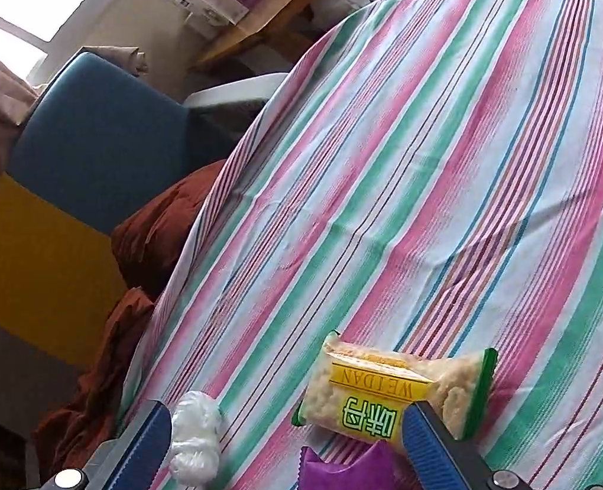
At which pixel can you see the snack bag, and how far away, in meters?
[391,394], 0.153 meters

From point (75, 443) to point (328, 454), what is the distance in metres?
0.346

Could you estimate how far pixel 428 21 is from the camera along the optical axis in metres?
0.325

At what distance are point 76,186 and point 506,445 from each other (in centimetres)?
93.0

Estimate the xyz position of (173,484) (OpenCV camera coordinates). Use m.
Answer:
(-0.111, 0.203, 0.248)

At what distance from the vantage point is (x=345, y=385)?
0.175m

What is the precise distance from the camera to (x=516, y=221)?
0.173m

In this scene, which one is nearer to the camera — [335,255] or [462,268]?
[462,268]

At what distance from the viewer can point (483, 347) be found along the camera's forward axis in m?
0.156

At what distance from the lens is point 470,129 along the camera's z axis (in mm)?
226

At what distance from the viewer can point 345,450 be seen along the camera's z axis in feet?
0.578

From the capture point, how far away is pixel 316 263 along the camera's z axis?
0.265 metres

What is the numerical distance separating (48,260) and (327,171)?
799 millimetres

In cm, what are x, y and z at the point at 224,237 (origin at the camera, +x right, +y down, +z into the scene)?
(-7.9, -0.8, 37.2)

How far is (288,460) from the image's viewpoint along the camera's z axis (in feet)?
0.639

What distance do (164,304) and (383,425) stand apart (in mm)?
298

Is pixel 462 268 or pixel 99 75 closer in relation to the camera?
pixel 462 268

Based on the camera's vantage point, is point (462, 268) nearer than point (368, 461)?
No
